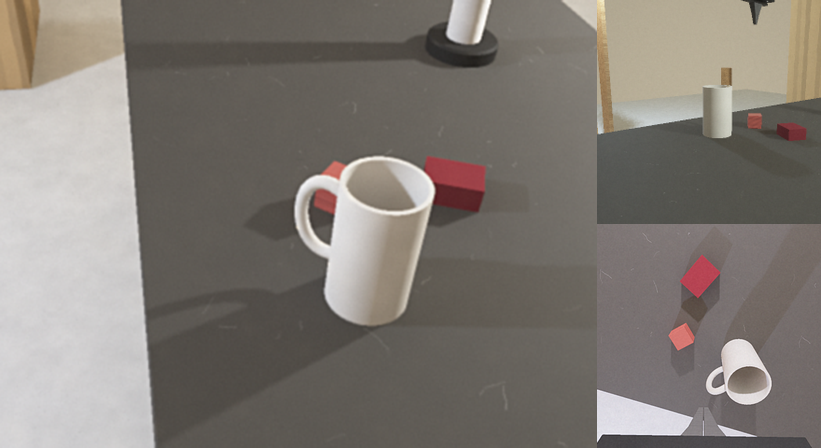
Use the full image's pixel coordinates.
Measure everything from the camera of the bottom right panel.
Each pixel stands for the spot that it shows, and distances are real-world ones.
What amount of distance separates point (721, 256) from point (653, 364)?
0.242m

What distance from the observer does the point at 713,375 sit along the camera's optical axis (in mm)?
365

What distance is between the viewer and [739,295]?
1.177 feet

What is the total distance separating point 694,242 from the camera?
33.3 centimetres

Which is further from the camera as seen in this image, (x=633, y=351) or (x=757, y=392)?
(x=633, y=351)

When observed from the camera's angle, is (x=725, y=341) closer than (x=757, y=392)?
No

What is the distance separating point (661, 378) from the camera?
16.12 inches

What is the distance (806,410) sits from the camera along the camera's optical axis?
431 millimetres

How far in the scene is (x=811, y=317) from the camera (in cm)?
37.0

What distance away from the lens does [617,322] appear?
1.227ft

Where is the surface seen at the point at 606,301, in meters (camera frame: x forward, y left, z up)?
(0.362, 0.188, 0.063)

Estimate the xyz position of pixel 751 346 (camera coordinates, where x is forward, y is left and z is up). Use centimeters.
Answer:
(36.5, -7.6, -1.9)

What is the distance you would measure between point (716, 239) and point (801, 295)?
0.580 feet

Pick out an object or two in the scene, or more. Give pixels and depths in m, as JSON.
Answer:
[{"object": "cube", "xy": [682, 336], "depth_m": 0.348}, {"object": "block", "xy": [699, 276], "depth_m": 0.325}, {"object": "mug", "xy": [744, 378], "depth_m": 0.363}]

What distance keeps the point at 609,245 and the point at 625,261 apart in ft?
0.113

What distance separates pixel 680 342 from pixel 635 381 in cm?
14.8

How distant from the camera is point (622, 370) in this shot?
1.326ft
